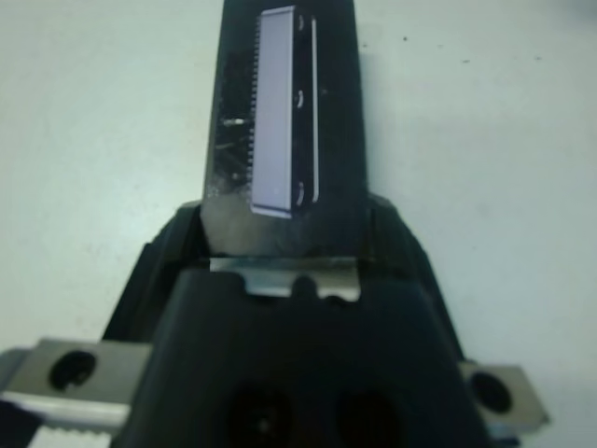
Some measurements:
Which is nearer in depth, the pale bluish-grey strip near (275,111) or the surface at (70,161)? The pale bluish-grey strip near (275,111)
